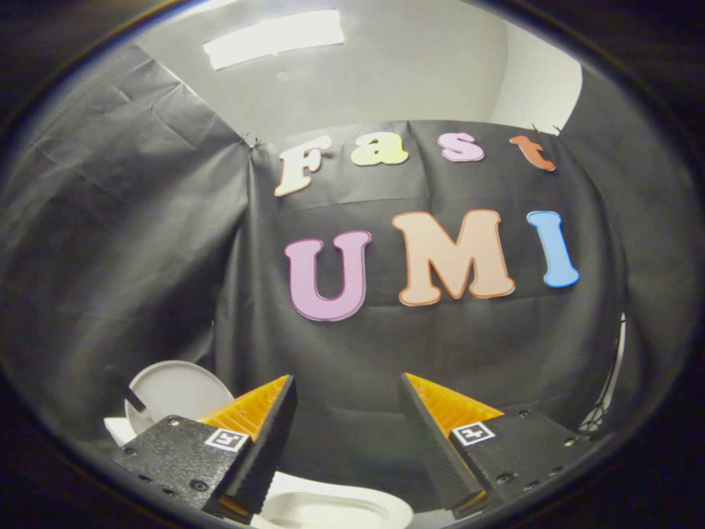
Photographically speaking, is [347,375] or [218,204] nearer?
[347,375]

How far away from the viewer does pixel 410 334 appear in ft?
1.922

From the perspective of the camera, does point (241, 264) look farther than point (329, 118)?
No

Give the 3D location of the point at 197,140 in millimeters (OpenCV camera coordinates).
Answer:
(-703, -655, 748)

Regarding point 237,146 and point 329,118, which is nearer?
point 237,146

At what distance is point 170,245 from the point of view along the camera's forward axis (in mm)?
605

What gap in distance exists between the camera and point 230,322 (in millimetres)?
691

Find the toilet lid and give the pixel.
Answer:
[175,391]

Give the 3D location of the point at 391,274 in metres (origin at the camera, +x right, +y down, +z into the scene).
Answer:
(0.112, 0.032, 0.671)

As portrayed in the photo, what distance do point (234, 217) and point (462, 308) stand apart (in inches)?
36.47

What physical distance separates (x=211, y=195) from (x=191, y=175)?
0.145 m

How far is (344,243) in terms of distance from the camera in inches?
29.62

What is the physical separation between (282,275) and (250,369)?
1.237 ft

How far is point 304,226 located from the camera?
82.8cm

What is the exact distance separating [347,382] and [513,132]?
4.648ft

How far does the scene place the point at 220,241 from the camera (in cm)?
80.4

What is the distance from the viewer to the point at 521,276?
1.851 ft

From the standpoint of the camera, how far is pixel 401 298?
2.075 feet
